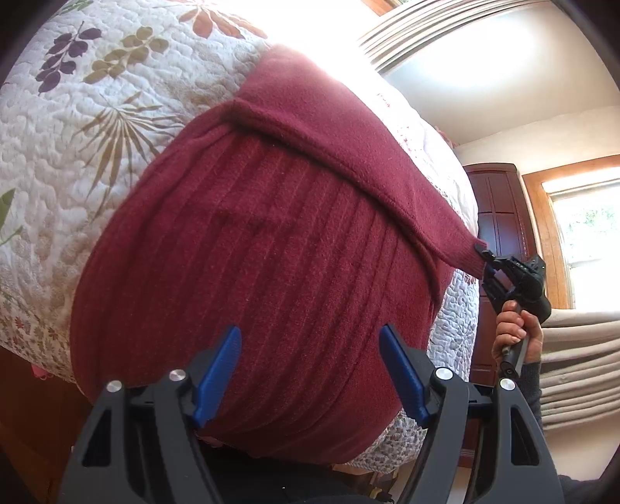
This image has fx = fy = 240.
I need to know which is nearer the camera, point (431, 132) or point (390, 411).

Point (390, 411)

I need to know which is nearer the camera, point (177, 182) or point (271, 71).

Point (177, 182)

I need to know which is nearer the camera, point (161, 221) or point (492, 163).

Point (161, 221)

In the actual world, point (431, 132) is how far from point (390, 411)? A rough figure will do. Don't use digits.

One thousand two hundred sixty-two millimetres

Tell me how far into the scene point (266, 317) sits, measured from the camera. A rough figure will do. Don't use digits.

One hundred fifty-eight millimetres

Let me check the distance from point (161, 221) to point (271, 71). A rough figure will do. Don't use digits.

One hundred eighty-four millimetres

